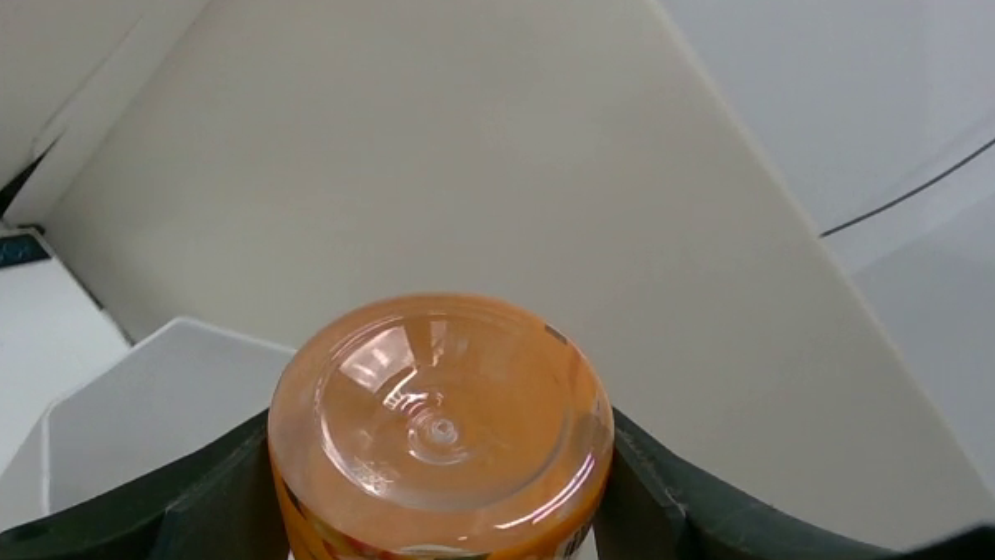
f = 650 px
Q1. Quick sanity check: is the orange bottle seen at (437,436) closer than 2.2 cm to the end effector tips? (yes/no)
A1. no

